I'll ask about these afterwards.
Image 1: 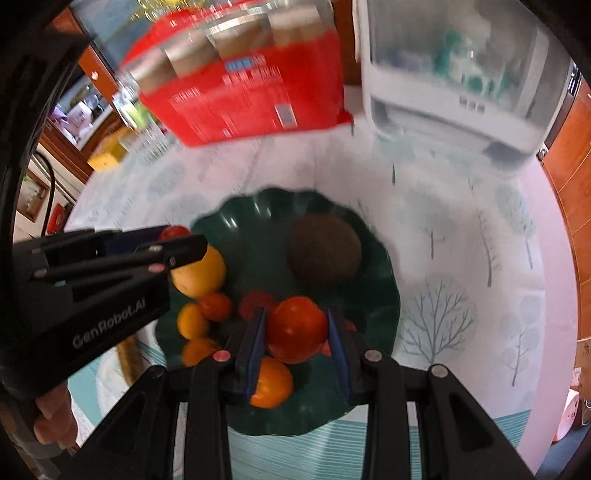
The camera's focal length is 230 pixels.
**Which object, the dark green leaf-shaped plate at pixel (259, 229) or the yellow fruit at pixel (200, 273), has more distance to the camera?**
Looks like the dark green leaf-shaped plate.

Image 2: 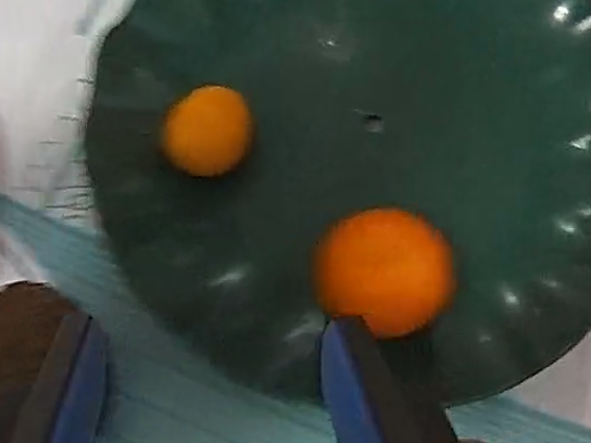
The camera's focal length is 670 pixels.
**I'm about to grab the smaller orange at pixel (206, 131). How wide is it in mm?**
37 millimetres or so.

